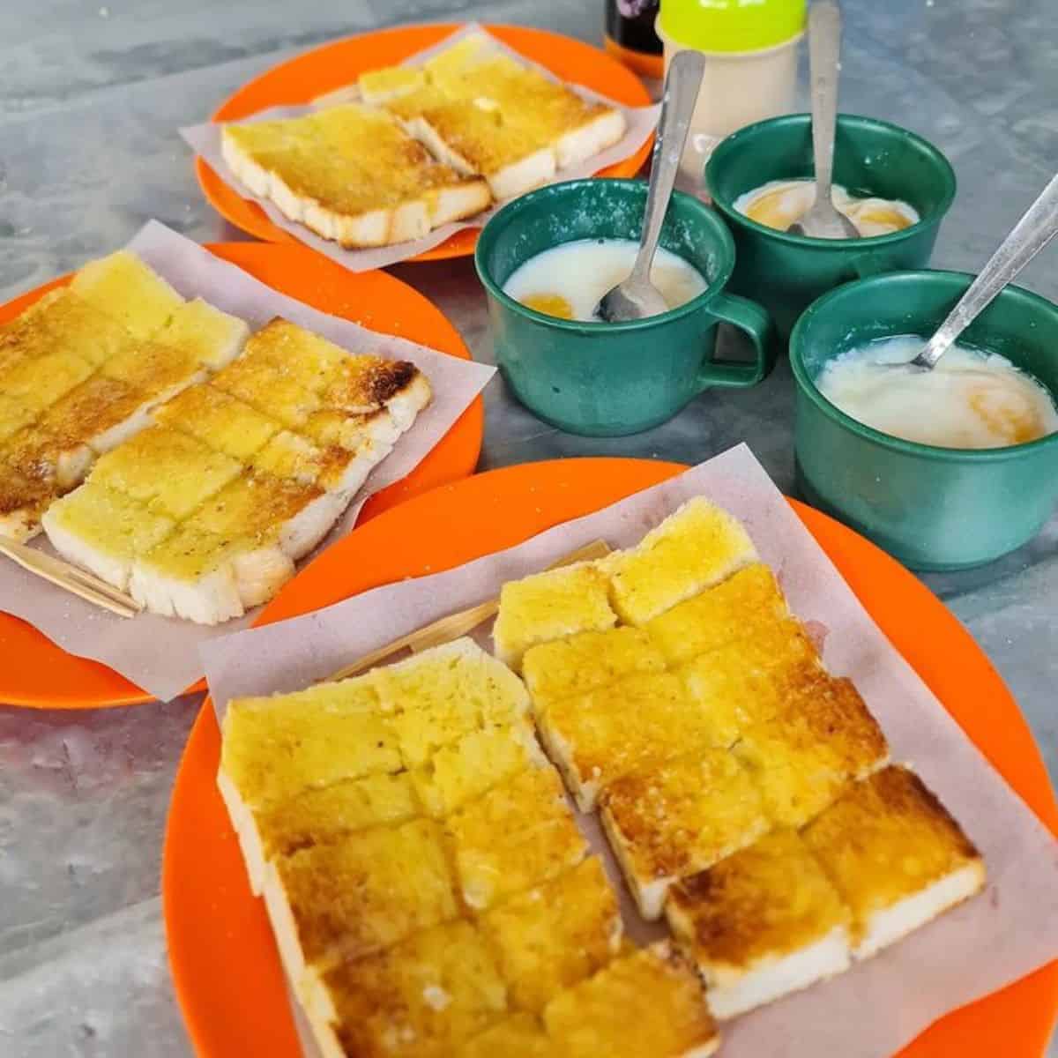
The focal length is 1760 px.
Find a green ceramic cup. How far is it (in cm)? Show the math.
Pixel: (624, 351)
Endpoints: (478, 242), (749, 385)
Apparent size = sqrt((749 - 478)^2 + (385 - 242)^2) = 306 px
True size ≈ 10.0 cm
Distance from the camera = focal length * true size / apparent size = 1760 * 10.0 / 306 = 57.5 cm
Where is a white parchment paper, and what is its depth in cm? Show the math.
Pixel: (434, 238)
Endpoints: (231, 187), (650, 132)
Apparent size = sqrt((650 - 231)^2 + (187 - 132)^2) = 423 px
True size ≈ 16.6 cm
Distance from the camera = focal length * true size / apparent size = 1760 * 16.6 / 423 = 69.1 cm
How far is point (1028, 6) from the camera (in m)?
0.826
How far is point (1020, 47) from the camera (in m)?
0.795
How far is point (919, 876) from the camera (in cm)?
45.2
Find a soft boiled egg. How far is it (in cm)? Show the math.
Pixel: (594, 277)
Endpoints: (503, 284), (698, 271)
Apparent size = sqrt((698 - 503)^2 + (284 - 271)^2) = 195 px
True size ≈ 6.7 cm
Distance from the camera = focal length * true size / apparent size = 1760 * 6.7 / 195 = 60.5 cm
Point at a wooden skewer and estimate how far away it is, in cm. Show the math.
Pixel: (458, 620)
Endpoints: (329, 677), (608, 546)
Apparent size = sqrt((608 - 329)^2 + (677 - 546)^2) = 308 px
True size ≈ 9.1 cm
Distance from the camera = focal length * true size / apparent size = 1760 * 9.1 / 308 = 52.0 cm
